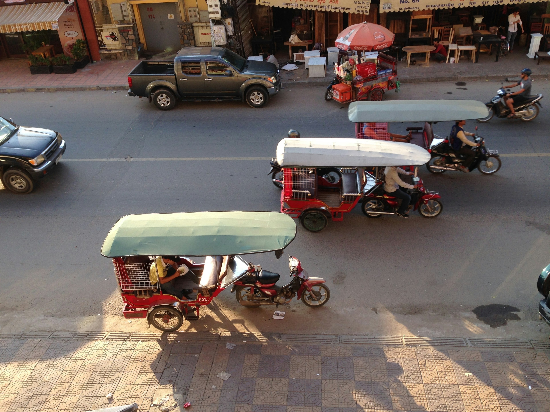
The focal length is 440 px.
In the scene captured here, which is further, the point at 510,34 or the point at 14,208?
the point at 510,34

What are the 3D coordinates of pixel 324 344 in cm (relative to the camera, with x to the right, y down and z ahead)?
(76, 212, 675)

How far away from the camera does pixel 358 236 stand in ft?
29.0

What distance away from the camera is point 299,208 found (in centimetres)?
890

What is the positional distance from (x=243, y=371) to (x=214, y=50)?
1105 cm

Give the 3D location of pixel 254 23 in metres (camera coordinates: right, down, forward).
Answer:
(-0.90, -7.99, 19.30)

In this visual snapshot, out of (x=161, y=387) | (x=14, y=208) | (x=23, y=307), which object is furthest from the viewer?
(x=14, y=208)

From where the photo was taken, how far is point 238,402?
605 cm

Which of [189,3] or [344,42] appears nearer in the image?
[344,42]

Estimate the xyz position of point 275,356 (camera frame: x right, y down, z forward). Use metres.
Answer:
(0.01, 2.26, 6.62)

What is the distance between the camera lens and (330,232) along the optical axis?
354 inches

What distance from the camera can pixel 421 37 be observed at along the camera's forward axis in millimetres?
17234

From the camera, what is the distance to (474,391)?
5.95m

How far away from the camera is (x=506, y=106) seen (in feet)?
39.6

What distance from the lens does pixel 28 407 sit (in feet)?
20.3

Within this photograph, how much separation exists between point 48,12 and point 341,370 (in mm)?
17931

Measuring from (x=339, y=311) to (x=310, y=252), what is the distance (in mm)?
1549

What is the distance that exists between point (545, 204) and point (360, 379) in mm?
5920

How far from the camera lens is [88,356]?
6.88 meters

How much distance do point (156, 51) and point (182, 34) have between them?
70.3 inches

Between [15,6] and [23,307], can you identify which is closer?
[23,307]

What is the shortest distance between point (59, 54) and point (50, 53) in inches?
19.1

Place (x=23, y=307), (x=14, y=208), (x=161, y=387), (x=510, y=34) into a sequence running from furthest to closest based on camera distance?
(x=510, y=34)
(x=14, y=208)
(x=23, y=307)
(x=161, y=387)
